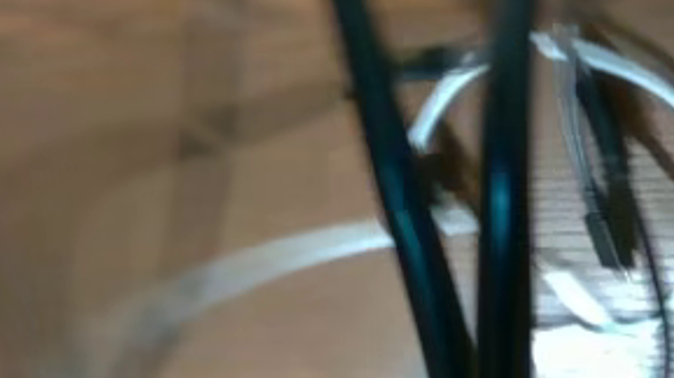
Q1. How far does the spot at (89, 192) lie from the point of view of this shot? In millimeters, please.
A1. ~392 millimeters

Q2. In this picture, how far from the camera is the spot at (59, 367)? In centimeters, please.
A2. ~43.5 centimeters

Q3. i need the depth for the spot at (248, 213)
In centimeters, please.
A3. ~33.7 centimeters

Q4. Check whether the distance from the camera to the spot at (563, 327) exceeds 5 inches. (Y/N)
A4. Y

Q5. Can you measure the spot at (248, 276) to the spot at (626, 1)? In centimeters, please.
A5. ~19.9 centimeters

